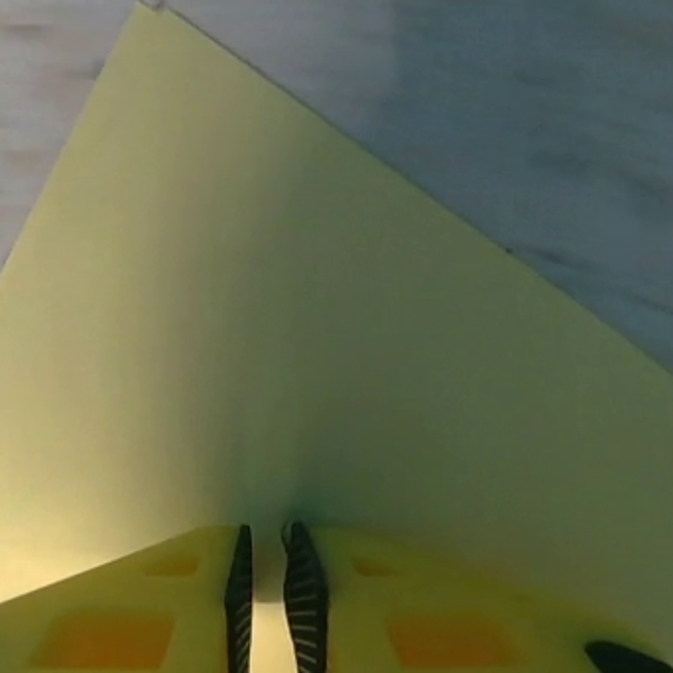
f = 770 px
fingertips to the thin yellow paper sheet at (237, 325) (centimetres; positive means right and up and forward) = [0, 3, 1]
